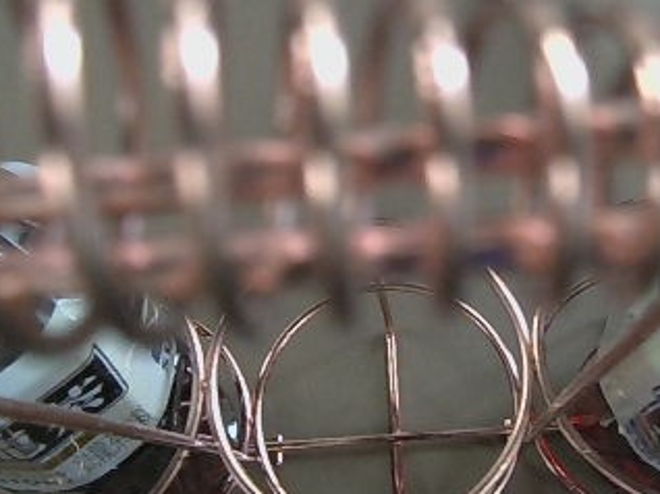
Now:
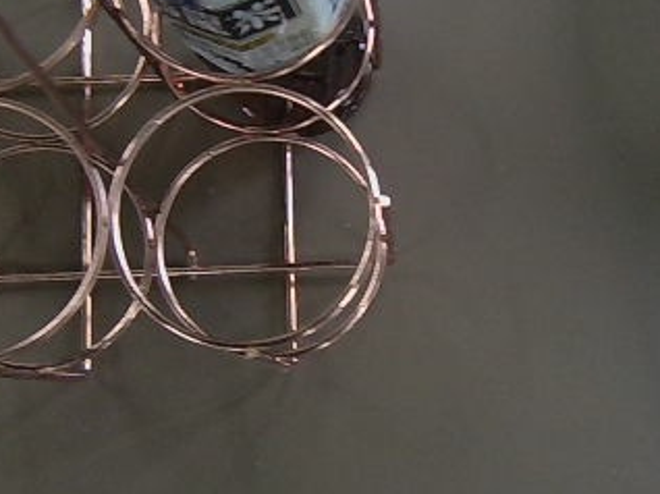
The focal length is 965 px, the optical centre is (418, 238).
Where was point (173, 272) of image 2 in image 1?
out of view
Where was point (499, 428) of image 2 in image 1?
out of view
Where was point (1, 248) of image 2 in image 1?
out of view
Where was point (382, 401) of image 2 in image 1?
out of view
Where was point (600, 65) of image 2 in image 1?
out of view
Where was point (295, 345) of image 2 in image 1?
out of view
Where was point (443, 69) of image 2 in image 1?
out of view
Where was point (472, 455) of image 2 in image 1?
out of view
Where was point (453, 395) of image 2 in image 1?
out of view
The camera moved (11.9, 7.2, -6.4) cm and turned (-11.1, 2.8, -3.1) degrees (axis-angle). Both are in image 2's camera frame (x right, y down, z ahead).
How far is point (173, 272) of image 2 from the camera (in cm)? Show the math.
Match in image 1: out of view, so can't triangulate
Depth by eye: about 41.5 cm
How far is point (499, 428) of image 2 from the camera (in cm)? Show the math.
Match in image 1: out of view, so can't triangulate
Depth by eye: about 40.9 cm
